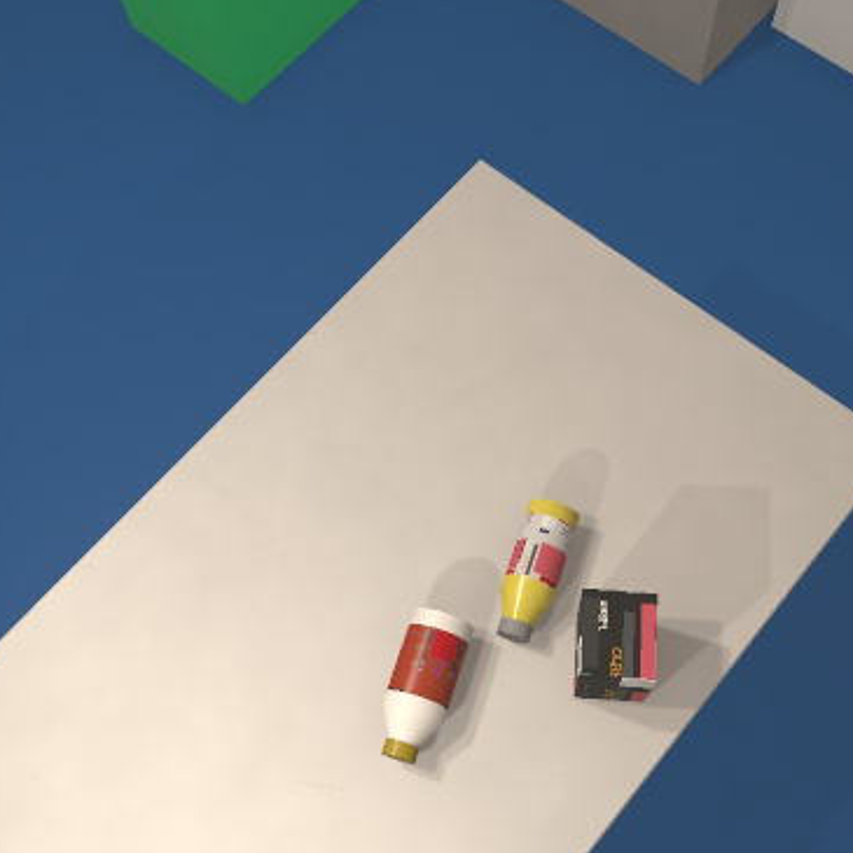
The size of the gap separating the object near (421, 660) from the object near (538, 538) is 2.0 centimetres.
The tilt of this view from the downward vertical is 25 deg.
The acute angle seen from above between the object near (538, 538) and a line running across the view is 70 deg.
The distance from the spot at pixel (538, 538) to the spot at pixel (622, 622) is 12.0 centimetres.
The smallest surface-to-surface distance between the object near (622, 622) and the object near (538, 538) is 2.4 centimetres.
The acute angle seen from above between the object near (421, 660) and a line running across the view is 72 deg.
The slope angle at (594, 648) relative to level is 0 deg.
